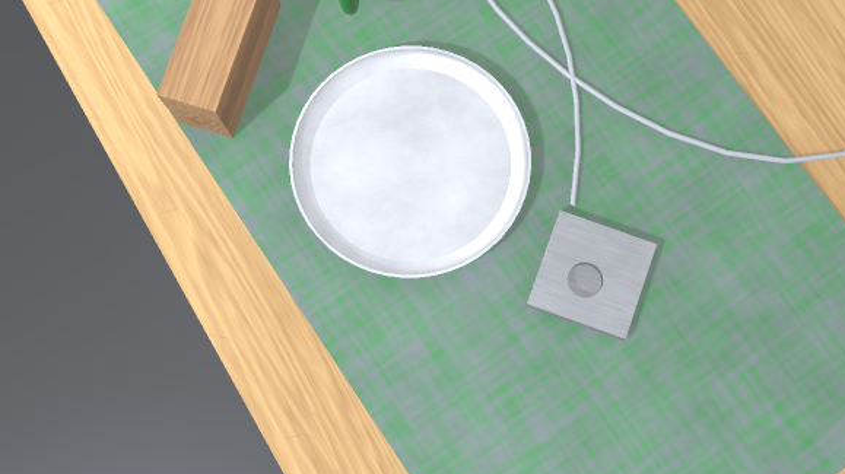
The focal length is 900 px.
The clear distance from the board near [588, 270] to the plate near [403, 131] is 0.024 meters.
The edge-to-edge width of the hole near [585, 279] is 0.023 meters.
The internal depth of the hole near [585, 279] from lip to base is 0.007 meters.
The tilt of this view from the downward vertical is 14°.
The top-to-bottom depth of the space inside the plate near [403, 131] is 0.008 meters.
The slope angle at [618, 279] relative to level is 0°.
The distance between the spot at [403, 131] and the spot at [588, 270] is 0.154 meters.
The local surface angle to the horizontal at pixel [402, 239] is 0°.
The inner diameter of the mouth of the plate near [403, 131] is 0.155 meters.
